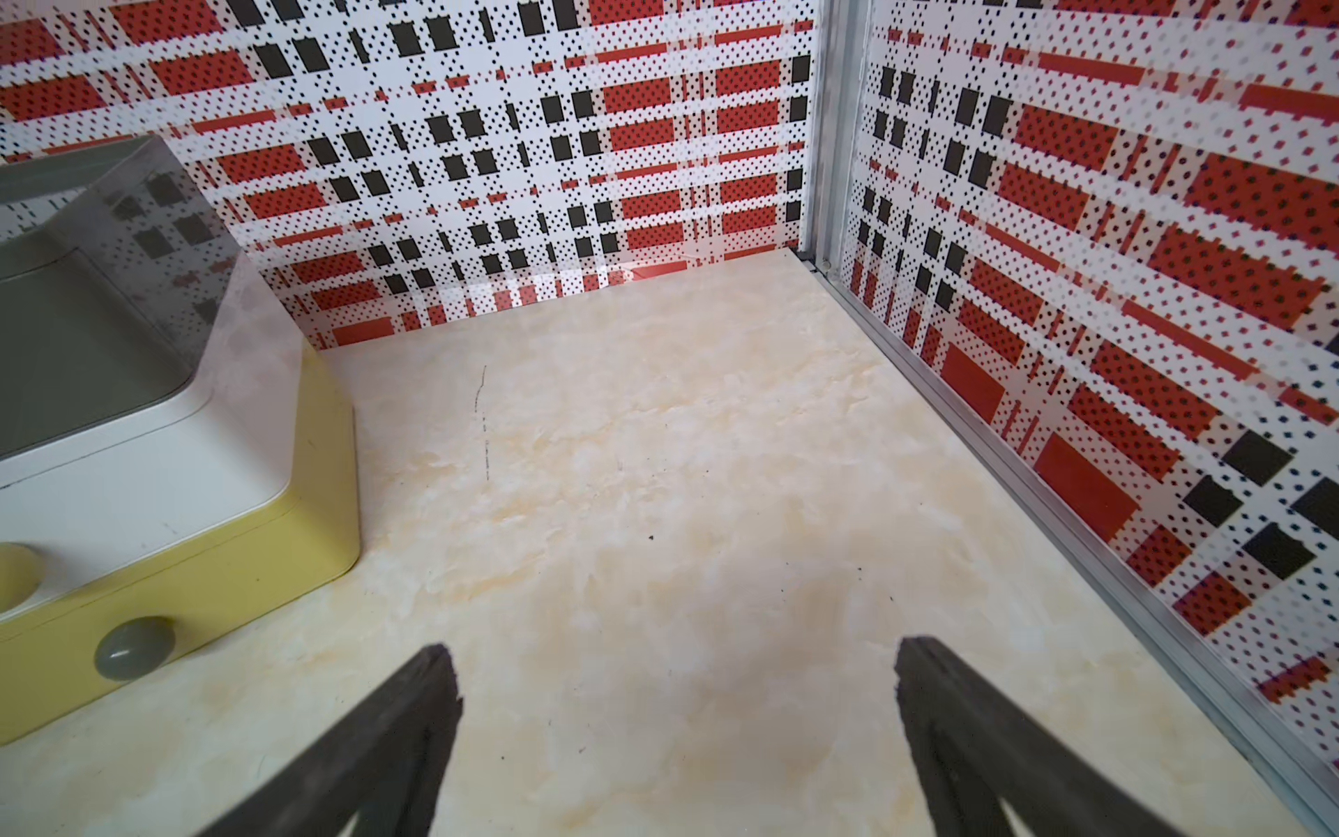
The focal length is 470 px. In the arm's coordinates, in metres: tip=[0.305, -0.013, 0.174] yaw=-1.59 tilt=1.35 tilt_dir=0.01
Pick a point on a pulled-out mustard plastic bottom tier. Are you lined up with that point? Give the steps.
Pulled-out mustard plastic bottom tier: pixel (225, 577)
Spot straight below the gripper: below the image
Error right in the image ≈ -0.271 m
Error up in the image ≈ 0.105 m
Image right, in the arm's axes = (cos(yaw), sin(yaw)) = (cos(-1.59), sin(-1.59)) = (-0.019, -1.000)
Image up, in the arm's axes = (-sin(yaw), cos(yaw)) = (1.000, -0.019)
Move = error right * image right + error up * image up = -0.271 * (-0.019, -1.000) + 0.105 * (1.000, -0.019) = (0.110, 0.269) m
Goal = tip + move = (0.305, -0.013) + (0.110, 0.269) = (0.415, 0.256) m
Length of the move = sqrt(0.110^2 + 0.269^2) = 0.291 m
Lined up (within 0.02 m)? 0.291 >= 0.02, so no
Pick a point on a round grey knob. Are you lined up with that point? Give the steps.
Round grey knob: pixel (137, 643)
Spot straight below the gripper: below the image
Error right in the image ≈ -0.298 m
Error up in the image ≈ 0.073 m
Image right, in the arm's axes = (cos(yaw), sin(yaw)) = (cos(-1.59), sin(-1.59)) = (-0.019, -1.000)
Image up, in the arm's axes = (-sin(yaw), cos(yaw)) = (1.000, -0.019)
Move = error right * image right + error up * image up = -0.298 * (-0.019, -1.000) + 0.073 * (1.000, -0.019) = (0.079, 0.297) m
Goal = tip + move = (0.305, -0.013) + (0.079, 0.297) = (0.384, 0.284) m
Length of the move = sqrt(0.079^2 + 0.297^2) = 0.307 m
Lined up (within 0.02 m)? 0.307 >= 0.02, so no
